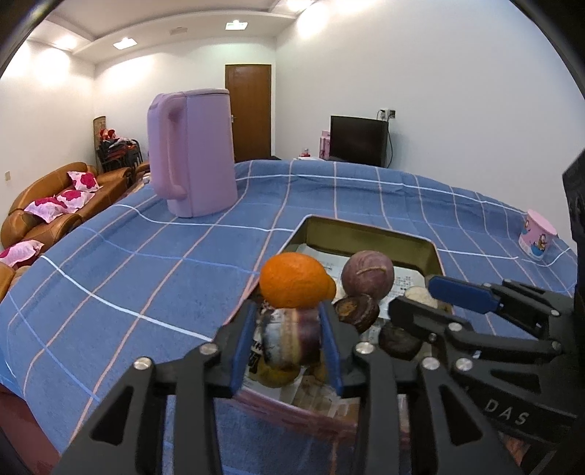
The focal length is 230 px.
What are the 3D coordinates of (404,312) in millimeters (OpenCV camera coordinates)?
(70, 37, 115)

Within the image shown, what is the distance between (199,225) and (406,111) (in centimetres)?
165.2

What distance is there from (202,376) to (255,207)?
1.108ft

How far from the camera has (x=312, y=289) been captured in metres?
0.136

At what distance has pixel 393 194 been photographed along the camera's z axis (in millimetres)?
386

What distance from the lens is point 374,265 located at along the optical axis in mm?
170

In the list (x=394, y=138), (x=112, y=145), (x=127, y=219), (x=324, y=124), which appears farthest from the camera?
(x=112, y=145)

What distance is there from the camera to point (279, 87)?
3276 mm

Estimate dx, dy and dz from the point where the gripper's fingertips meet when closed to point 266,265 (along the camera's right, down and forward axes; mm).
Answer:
(-13, -25, 13)

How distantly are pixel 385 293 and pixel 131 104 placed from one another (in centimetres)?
457.5

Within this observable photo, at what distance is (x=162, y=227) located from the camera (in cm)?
31.6

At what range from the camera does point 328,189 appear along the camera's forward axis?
40.7 cm

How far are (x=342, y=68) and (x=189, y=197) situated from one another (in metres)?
2.324

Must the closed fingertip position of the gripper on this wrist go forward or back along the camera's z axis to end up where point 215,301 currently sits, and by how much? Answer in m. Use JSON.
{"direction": "forward", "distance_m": 0.062}

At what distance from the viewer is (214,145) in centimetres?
32.0

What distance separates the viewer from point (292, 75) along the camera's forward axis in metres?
2.710

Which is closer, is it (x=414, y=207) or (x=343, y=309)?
(x=343, y=309)

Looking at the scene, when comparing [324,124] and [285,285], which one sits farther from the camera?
[324,124]

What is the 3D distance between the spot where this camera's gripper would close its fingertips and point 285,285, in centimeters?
1.3

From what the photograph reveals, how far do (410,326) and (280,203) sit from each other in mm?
318

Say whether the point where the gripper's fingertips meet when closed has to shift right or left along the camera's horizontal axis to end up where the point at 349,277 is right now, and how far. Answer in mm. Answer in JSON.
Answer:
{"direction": "right", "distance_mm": 52}

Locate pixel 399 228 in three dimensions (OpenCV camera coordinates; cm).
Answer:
(18.2, -3.5, 32.6)

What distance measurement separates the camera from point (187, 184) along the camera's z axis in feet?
1.048

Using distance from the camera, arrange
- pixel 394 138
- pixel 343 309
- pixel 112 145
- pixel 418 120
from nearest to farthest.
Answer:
1. pixel 343 309
2. pixel 418 120
3. pixel 394 138
4. pixel 112 145

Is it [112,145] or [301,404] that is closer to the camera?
[301,404]

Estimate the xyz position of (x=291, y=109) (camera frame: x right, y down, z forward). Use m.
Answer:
(0.090, -2.214, 3.022)

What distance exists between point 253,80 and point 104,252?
4.397m
